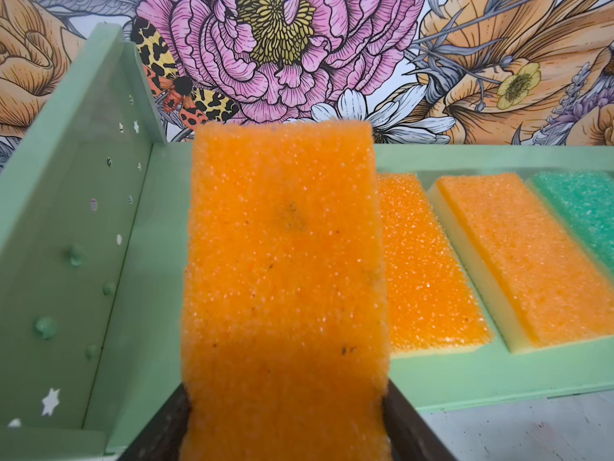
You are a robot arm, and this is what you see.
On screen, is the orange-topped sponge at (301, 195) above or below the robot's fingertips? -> Above.
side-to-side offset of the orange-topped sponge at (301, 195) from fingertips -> Right by 0.5 cm.
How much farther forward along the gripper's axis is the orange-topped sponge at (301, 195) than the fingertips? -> 2.0 cm.
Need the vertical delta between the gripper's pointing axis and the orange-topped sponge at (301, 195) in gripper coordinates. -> Up by 5.9 cm.
